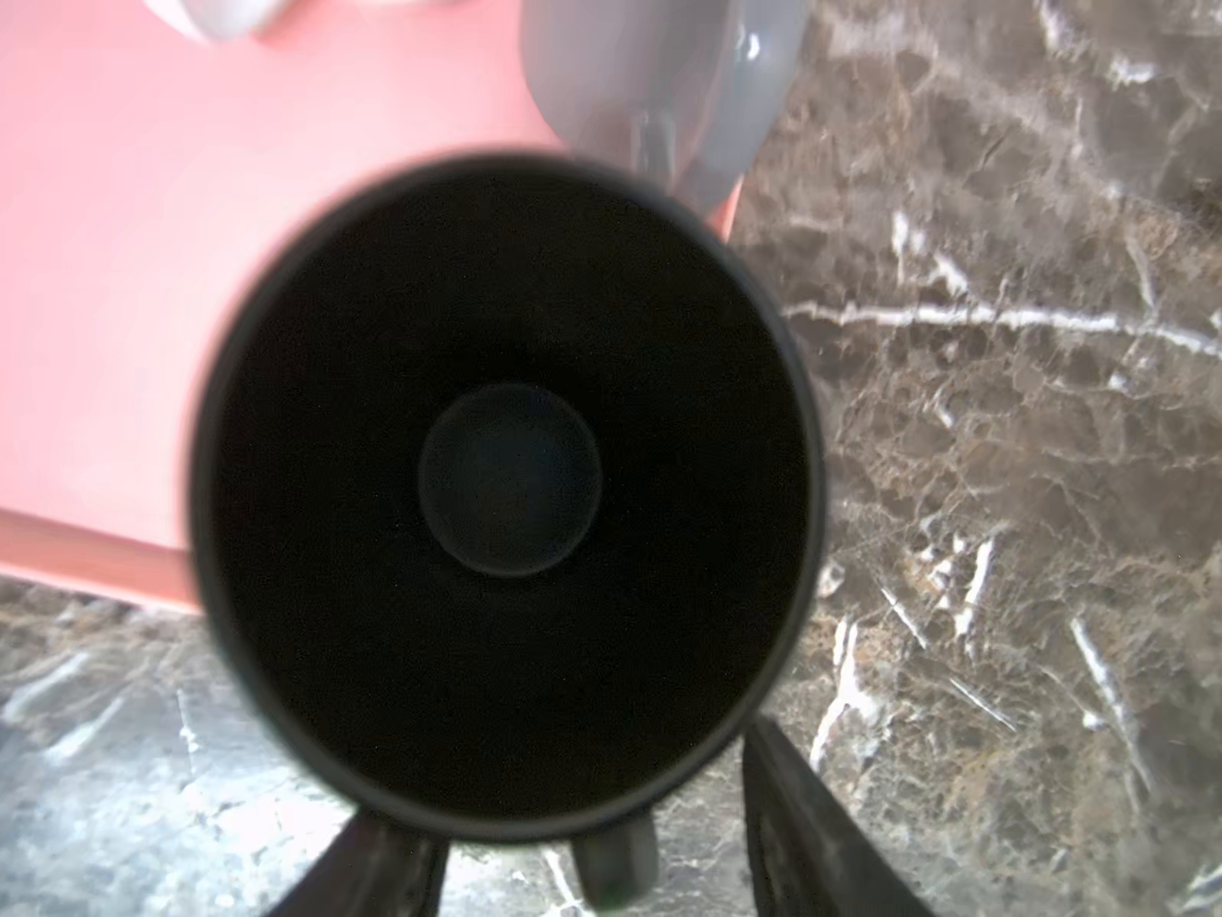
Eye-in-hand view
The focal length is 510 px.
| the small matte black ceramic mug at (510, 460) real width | 85 millimetres |
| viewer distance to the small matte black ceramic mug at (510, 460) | 163 millimetres |
